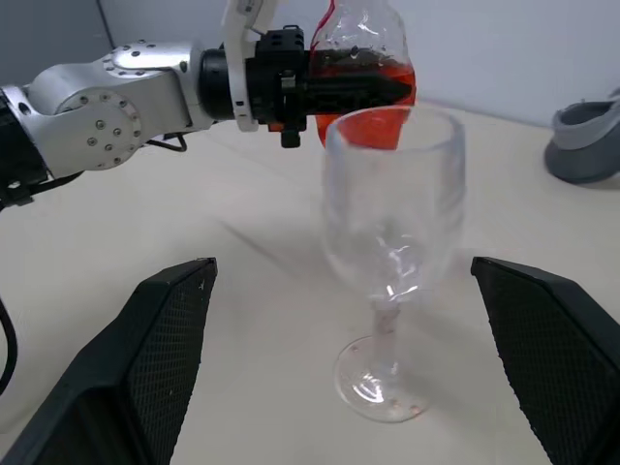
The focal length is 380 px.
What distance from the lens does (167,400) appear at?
0.070 meters

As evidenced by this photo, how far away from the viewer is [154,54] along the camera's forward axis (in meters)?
0.251

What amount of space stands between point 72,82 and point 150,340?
0.762 ft

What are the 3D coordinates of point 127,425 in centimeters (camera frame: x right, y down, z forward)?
(-2.8, 3.0, 5.9)

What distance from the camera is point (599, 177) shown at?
40.2 centimetres

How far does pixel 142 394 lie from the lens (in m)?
0.062

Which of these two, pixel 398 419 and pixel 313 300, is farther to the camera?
pixel 313 300

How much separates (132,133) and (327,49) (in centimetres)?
14.1

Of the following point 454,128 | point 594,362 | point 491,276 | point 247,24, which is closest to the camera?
point 594,362

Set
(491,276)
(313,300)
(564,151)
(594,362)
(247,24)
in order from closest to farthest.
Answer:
(594,362), (491,276), (247,24), (313,300), (564,151)

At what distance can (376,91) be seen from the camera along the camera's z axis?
9.62 inches

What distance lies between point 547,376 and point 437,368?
0.658 feet

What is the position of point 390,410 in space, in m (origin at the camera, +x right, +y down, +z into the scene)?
(0.054, 0.110, 0.237)

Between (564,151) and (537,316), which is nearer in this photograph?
(537,316)

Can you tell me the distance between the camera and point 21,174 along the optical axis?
0.236 m

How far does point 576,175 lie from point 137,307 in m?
0.486

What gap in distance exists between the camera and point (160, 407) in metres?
0.067

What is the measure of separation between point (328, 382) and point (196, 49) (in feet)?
0.795

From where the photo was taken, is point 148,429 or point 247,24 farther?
point 247,24

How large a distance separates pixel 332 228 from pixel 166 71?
169mm

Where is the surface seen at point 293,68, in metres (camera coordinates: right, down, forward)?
(-0.007, -0.108, 0.246)

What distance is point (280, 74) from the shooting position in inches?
9.70

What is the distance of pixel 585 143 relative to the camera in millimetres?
393
